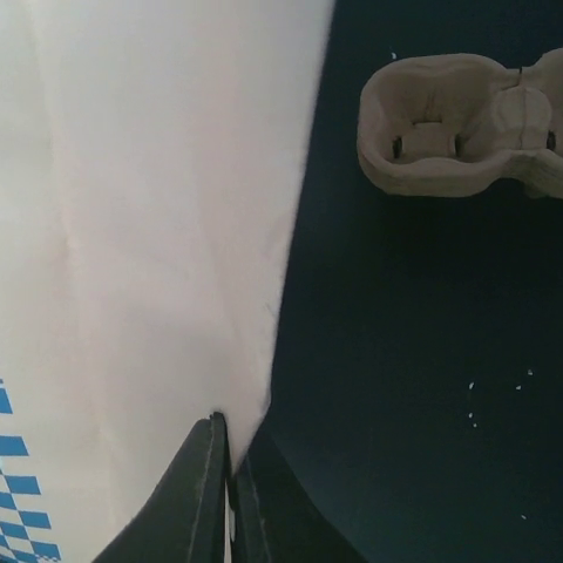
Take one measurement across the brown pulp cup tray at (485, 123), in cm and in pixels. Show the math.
Real size ~ 10.4 cm
Edges: (476, 55), (476, 194)
Size in the image = 194 - 55 = 139 px
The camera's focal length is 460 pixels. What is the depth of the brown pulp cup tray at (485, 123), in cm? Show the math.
Depth = focal length * real size / size in the image = 460 * 10.4 / 139 = 34.4 cm
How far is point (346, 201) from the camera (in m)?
0.396
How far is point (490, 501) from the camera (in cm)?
30.3
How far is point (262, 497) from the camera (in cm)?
6.5
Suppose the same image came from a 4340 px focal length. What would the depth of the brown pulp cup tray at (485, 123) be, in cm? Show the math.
Depth = focal length * real size / size in the image = 4340 * 10.4 / 139 = 324.7 cm
